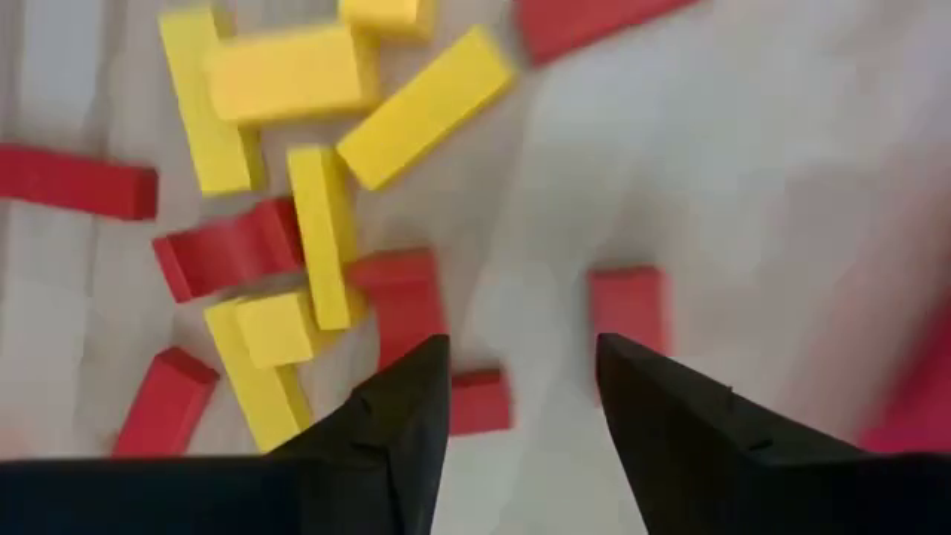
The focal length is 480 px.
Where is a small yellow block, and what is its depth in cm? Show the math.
Pixel: (324, 217)
Edges: (311, 146), (345, 327)
Size in the image = √((345 - 311)² + (327 - 146)²) = 184 px
Physical size ≈ 7.5 cm
Distance = focal length × physical size / size in the image = 480 × 7.5 / 184 = 19.6 cm
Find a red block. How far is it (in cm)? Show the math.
Pixel: (180, 379)
Edges: (135, 397), (194, 424)
Size in the image = √((194 - 135)² + (424 - 397)²) = 65 px
Physical size ≈ 3.1 cm
Distance = focal length × physical size / size in the image = 480 × 3.1 / 65 = 22.9 cm
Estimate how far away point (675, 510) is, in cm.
7.5
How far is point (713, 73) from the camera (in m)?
0.190
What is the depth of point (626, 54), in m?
0.192
